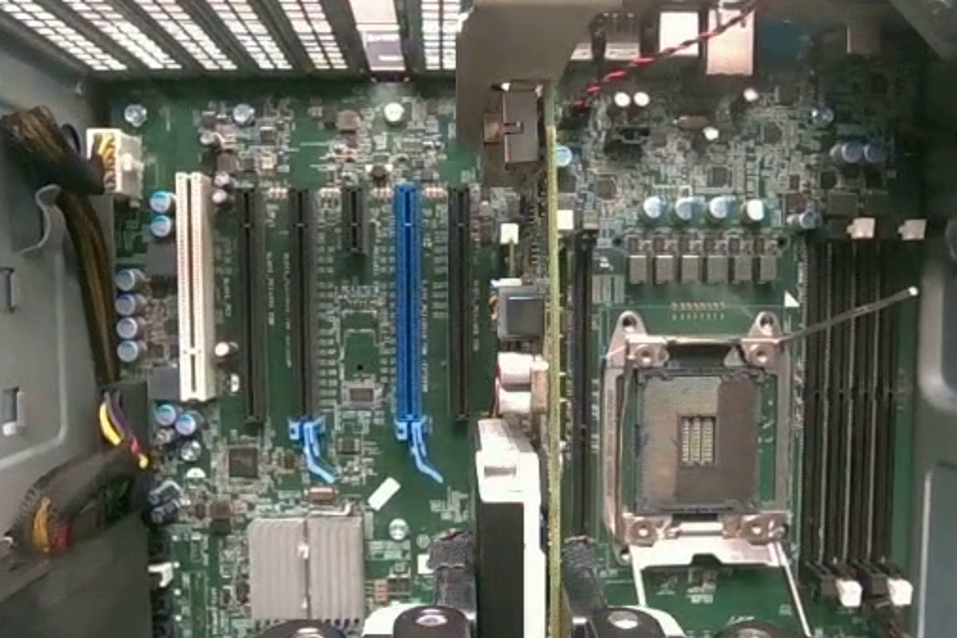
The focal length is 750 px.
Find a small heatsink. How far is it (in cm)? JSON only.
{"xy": [303, 563], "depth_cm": 29.1}
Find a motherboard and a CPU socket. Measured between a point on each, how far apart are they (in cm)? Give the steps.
Motherboard: at (339, 360), depth ≈ 29.4 cm
CPU socket: at (695, 438), depth ≈ 29.8 cm
Difference in the image plane ≈ 14.5 cm
Depth difference = 29.8 - 29.4 = 0.4 cm
Distance = √(difference in the image plane² + depth difference²) = √(14.5² + 0.4²) = 14.5 cm
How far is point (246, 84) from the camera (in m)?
0.287
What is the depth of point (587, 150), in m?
0.292
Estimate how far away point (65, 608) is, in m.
0.214
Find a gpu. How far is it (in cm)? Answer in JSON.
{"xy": [509, 512], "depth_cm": 12.2}
